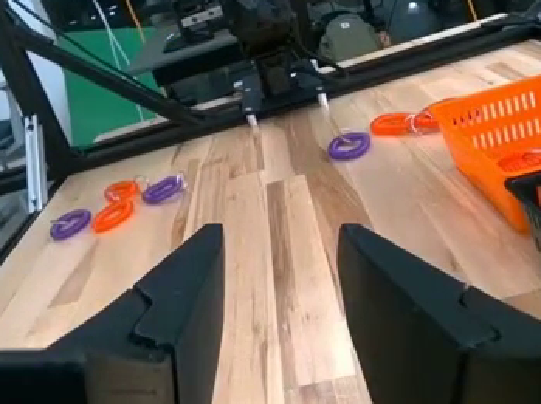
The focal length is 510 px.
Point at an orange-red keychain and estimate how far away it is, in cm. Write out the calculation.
Position in the image: (117, 212)
Opposite edges: (93, 225), (131, 205)
Size in the image = sqrt((131 - 93)**2 + (225 - 205)**2) = 43 px
Real size ~ 4.9 cm
Distance from the camera = focal length * real size / size in the image = 510 * 4.9 / 43 = 58.1 cm
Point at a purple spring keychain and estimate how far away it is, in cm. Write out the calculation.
Position in the image: (72, 223)
Opposite edges: (52, 235), (90, 212)
Size in the image = sqrt((90 - 52)**2 + (235 - 212)**2) = 44 px
Real size ~ 5.1 cm
Distance from the camera = focal length * real size / size in the image = 510 * 5.1 / 44 = 59.1 cm
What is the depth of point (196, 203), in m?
0.561
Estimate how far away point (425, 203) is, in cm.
41.9
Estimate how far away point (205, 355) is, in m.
0.079
